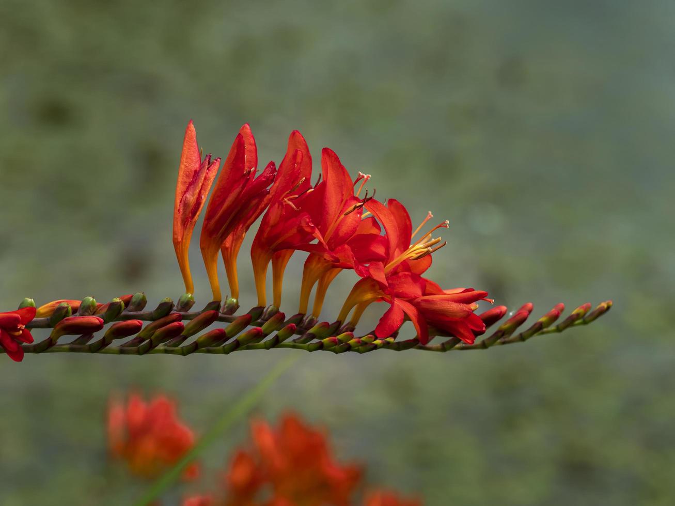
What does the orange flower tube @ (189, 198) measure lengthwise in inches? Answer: Best guess, 2.0 inches.
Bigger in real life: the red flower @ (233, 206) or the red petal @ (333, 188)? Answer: The red flower is larger.
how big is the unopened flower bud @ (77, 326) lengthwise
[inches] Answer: Approximately 0.5 inches.
